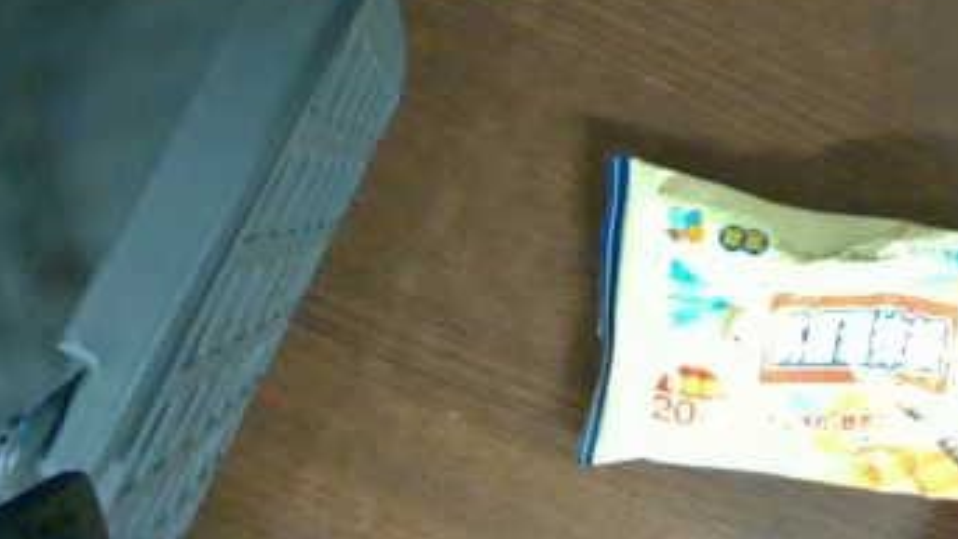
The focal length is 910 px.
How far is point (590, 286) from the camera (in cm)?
42.2
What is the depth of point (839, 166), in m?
0.424
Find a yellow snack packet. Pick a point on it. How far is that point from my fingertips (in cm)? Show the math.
Where the fingertips would meet: pixel (549, 518), depth ≈ 9.5 cm
Yellow snack packet: pixel (850, 350), depth ≈ 38.3 cm
Forward = object depth − fingertip depth = 38.3 − 9.5 = 28.8 cm
Right of the fingertips ≈ 12.4 cm
Down from the fingertips ≈ 3.1 cm
Total distance = √(forward² + right² + down²) = √(28.8² + 12.4² + 3.1²) = 31.5 cm
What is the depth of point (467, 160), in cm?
42.4
